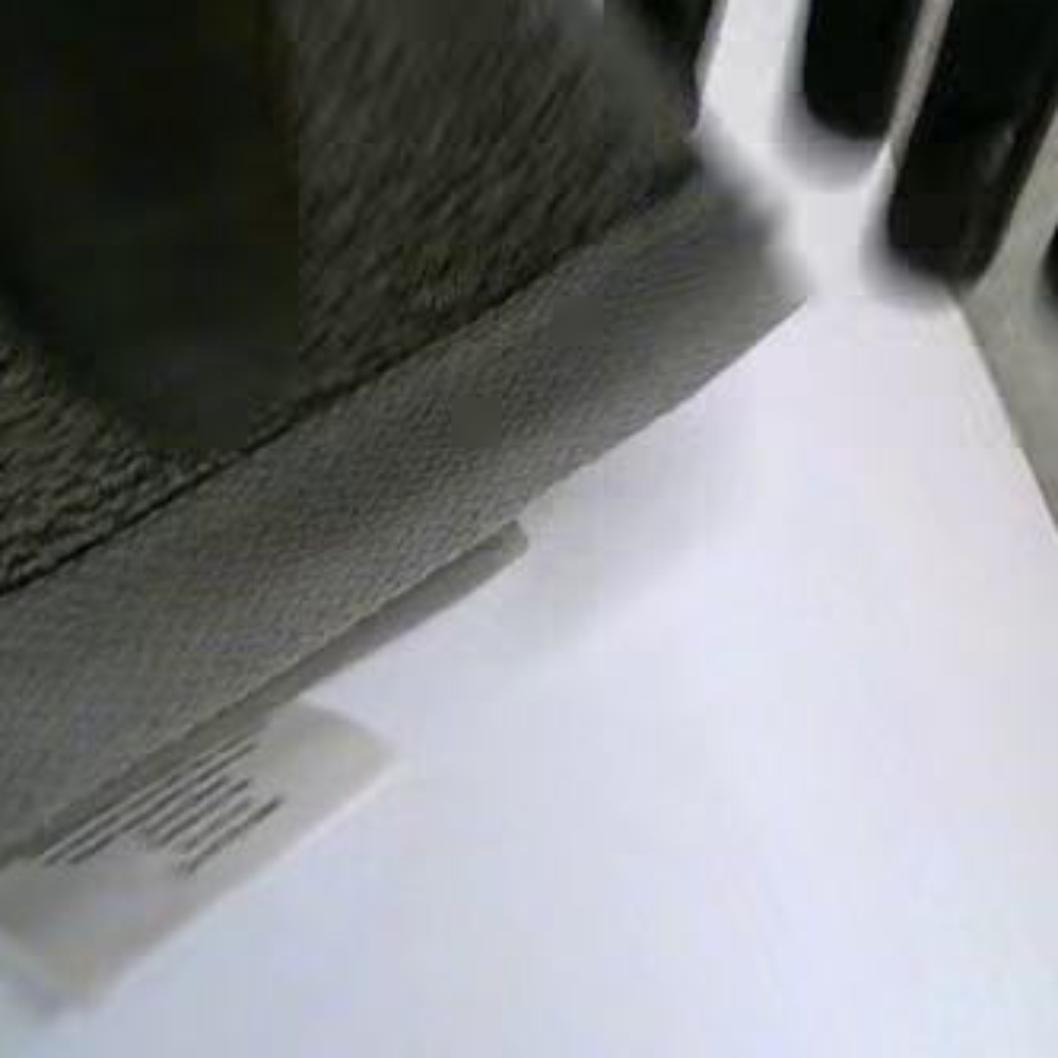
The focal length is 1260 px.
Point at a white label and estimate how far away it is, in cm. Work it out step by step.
Location: (163, 824)
Edges: (150, 786), (218, 900)
Span in pixels = √((218 - 150)² + (900 - 786)²) = 133 px
Actual span ≈ 1.6 cm
Distance from the camera = focal length × actual span / span in pixels = 1260 × 1.6 / 133 = 15.2 cm
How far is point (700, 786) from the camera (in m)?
0.238
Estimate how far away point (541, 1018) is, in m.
0.187
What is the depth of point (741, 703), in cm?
25.9
